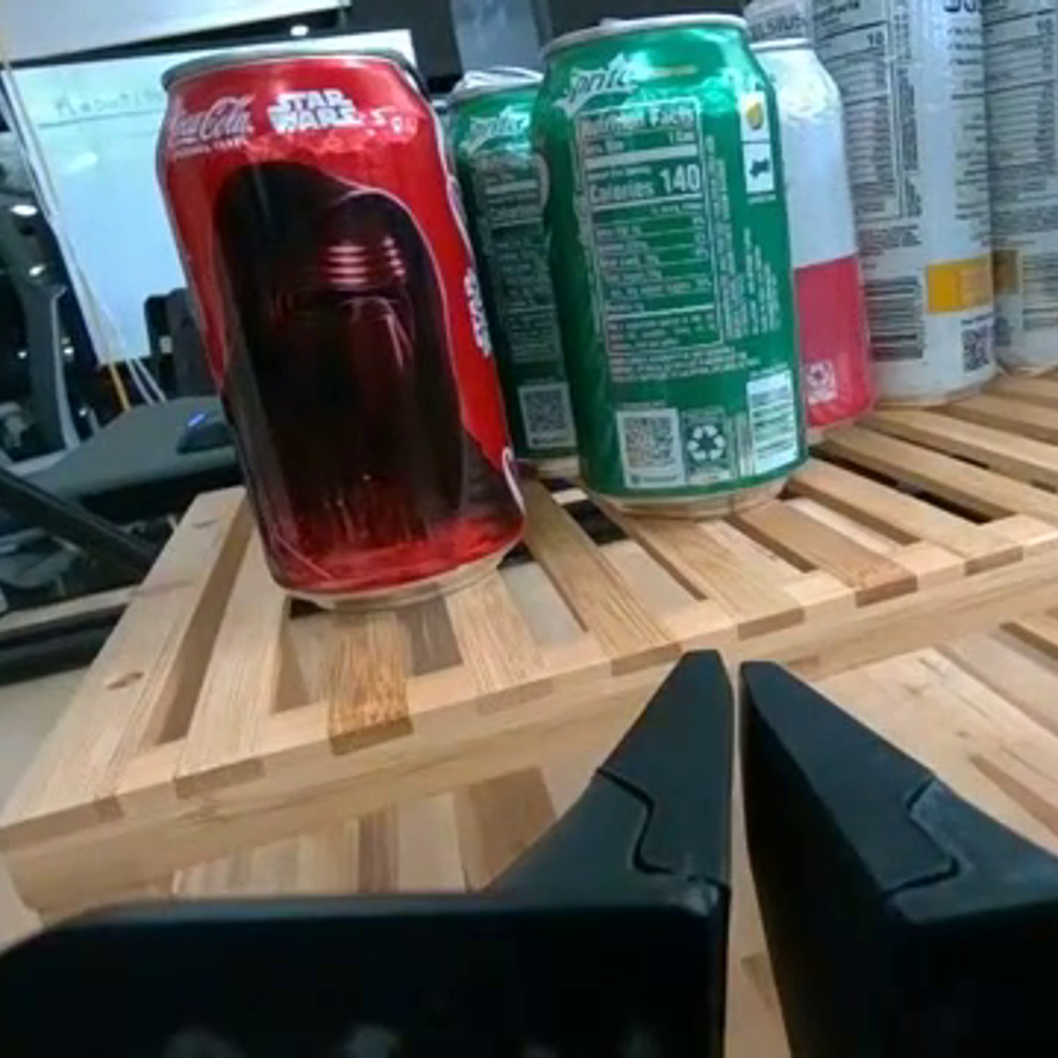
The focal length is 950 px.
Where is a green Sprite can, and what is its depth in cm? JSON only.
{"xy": [492, 151], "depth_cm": 27.5}
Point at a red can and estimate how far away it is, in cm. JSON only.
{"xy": [310, 192], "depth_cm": 19.4}
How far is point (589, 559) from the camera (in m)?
0.245
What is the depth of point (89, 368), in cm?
304.1
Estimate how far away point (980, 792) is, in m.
0.402
